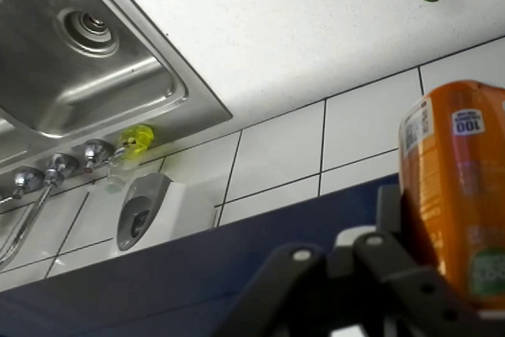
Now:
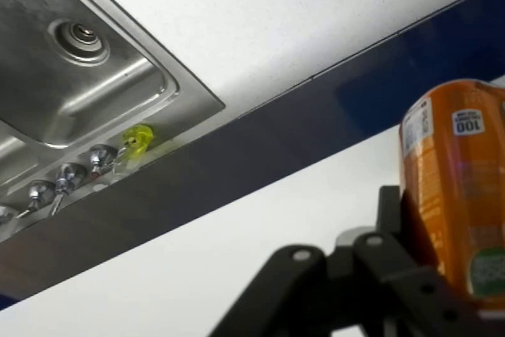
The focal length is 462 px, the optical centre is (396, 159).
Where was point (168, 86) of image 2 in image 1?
[176, 90]
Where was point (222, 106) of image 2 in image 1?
[229, 117]
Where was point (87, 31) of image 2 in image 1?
[97, 21]
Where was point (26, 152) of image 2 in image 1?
[16, 137]
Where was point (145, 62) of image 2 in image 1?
[154, 61]
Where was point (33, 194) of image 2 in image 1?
[19, 181]
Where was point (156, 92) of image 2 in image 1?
[163, 95]
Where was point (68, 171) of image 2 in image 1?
[59, 162]
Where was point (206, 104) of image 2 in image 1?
[213, 113]
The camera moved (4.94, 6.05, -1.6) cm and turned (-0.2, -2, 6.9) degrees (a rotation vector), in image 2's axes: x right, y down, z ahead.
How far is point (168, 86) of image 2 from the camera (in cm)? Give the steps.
Same point in image 1: (176, 90)
Lens distortion: small
With the camera's turn undone = (176, 90) rotated by (0.2, 2, -6.9) degrees = (189, 115)
Shift in y = 115 - 86 = 29 px
Pixels from centre = 115 - 159 = -44 px
Depth = (focal length * move down - pixels from centre * move ahead) / shift = (462 * 6.05 - (-44) * (-1.6)) / 29 = (2795.1 - 70.4) / 29 = 2724.7 / 29 = 94.0 cm
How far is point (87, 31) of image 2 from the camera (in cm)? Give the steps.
Same point in image 1: (97, 21)
Lens distortion: small
With the camera's turn undone = (97, 21) rotated by (0.2, 2, -6.9) degrees = (105, 58)
Shift in y = 58 - 31 = 27 px
Pixels from centre = 58 - 159 = -101 px
Depth = (focal length * move down - pixels from centre * move ahead) / shift = (462 * 6.05 - (-101) * (-1.6)) / 27 = (2795.1 - 161.6) / 27 = 2633.5 / 27 = 97.5 cm
